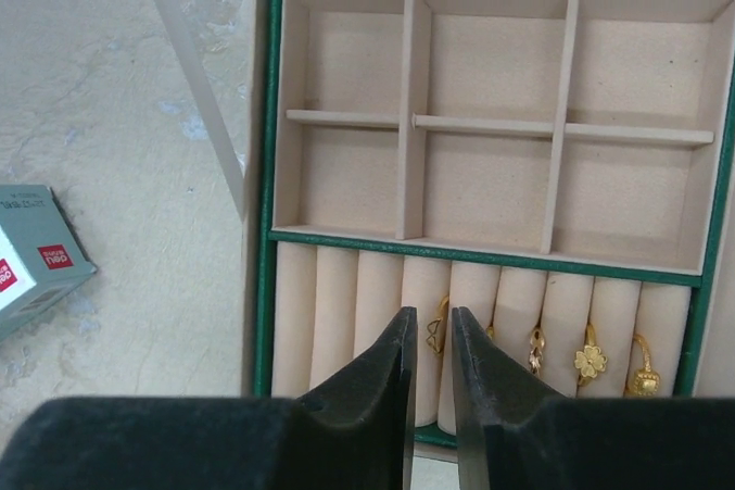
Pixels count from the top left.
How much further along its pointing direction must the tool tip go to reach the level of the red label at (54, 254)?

Estimated 7.0 centimetres.

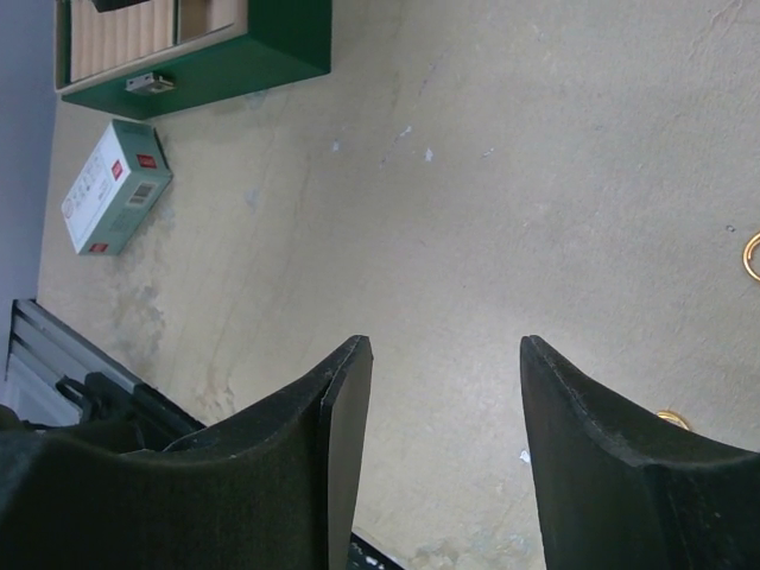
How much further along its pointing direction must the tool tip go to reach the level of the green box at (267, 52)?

Estimated 21.1 centimetres.

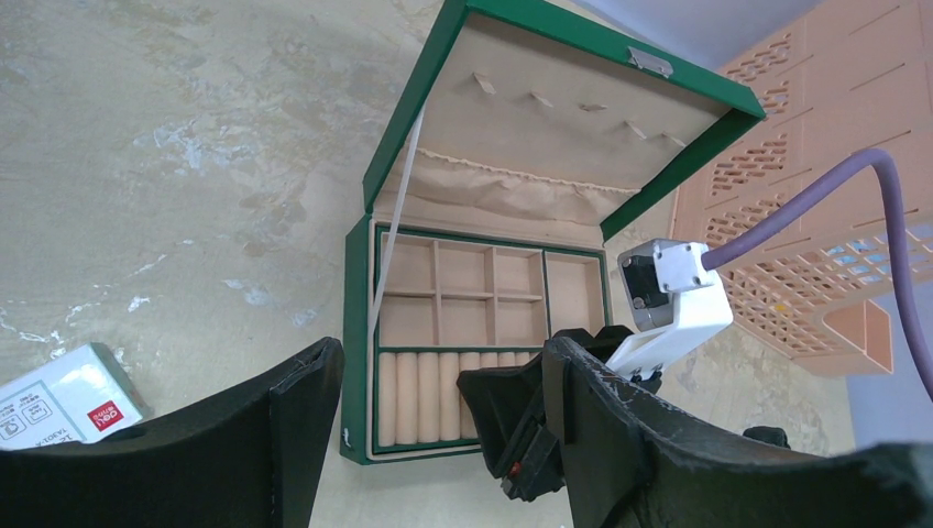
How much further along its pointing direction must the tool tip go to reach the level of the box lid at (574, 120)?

Estimated 20.4 centimetres.

